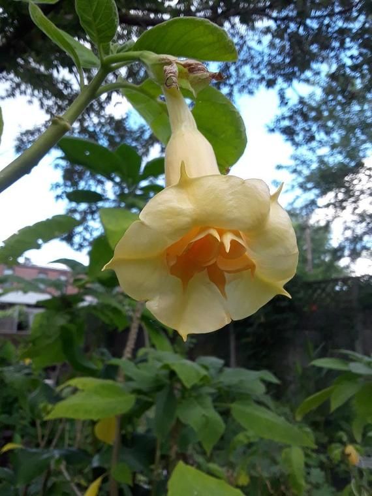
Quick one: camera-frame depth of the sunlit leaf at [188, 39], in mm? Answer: Roughly 572 mm.
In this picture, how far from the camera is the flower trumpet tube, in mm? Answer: Roughly 508 mm.
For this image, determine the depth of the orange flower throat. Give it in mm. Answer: Roughly 519 mm.
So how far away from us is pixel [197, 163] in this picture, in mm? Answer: Roughly 544 mm.
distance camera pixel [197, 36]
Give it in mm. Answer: Roughly 570 mm.
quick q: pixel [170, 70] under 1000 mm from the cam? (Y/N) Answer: Y.
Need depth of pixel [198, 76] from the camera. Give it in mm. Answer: Roughly 558 mm.
